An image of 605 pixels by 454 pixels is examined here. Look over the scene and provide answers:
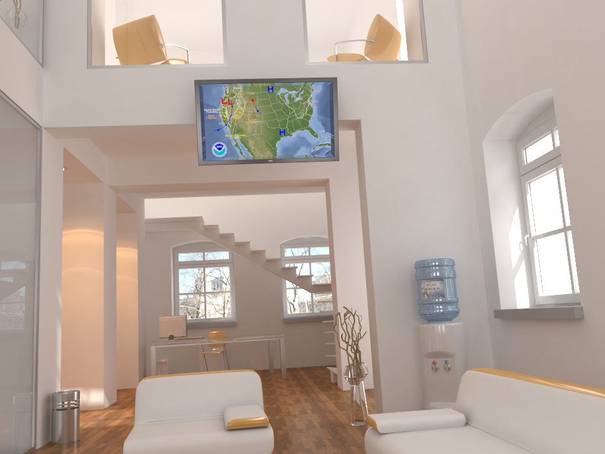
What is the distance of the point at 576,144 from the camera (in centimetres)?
392

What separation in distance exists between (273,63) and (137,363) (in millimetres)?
5970

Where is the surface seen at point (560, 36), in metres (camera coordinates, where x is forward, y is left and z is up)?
(4.06, -1.87, 1.38)

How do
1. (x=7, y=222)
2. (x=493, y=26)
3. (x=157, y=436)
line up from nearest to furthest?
(x=157, y=436)
(x=7, y=222)
(x=493, y=26)

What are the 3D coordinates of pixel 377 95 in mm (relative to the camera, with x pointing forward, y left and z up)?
(5792, -777, 1358)

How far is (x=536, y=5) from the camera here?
437 cm

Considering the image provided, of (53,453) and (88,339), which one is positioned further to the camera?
(88,339)

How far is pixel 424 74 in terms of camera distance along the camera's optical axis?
5.88 m

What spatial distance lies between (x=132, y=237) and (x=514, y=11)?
7.23 meters

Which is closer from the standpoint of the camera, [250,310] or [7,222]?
[7,222]

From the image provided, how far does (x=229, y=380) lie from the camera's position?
4.14 m

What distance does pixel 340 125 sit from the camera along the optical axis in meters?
5.88

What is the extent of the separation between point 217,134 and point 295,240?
6999mm

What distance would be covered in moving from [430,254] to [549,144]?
1.59 m

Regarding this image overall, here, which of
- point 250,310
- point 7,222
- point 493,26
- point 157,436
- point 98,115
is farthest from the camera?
point 250,310

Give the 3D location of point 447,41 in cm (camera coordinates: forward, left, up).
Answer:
(596, -154, 197)

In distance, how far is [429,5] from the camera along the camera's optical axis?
6.01 metres

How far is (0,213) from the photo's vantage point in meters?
4.48

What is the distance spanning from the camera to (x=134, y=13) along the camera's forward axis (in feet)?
18.8

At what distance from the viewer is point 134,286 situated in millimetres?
9643

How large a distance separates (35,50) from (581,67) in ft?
15.7

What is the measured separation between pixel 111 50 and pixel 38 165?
138cm

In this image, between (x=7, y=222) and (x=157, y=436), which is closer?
(x=157, y=436)
